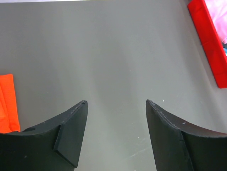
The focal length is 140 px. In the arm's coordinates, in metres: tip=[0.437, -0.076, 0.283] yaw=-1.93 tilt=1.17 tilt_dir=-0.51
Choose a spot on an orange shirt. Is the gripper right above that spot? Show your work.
Orange shirt: at (7, 103)
Going straight down, the gripper lands at: (86, 117)
Offset right in the image ≈ -0.185 m
Offset up in the image ≈ 0.026 m
Image right, in the arm's axes = (cos(yaw), sin(yaw)) = (cos(-1.93), sin(-1.93)) = (-0.352, -0.936)
Image up, in the arm's axes = (-sin(yaw), cos(yaw)) = (0.936, -0.352)
Move = offset right * image right + offset up * image up = -0.185 * (-0.352, -0.936) + 0.026 * (0.936, -0.352) = (0.089, 0.164) m
Target = tip + move = (0.437, -0.076) + (0.089, 0.164) = (0.526, 0.088) m
Distance to move = sqrt(0.089^2 + 0.164^2) = 0.187 m
Lined up (within 0.02 m)? 0.187 >= 0.02, so no
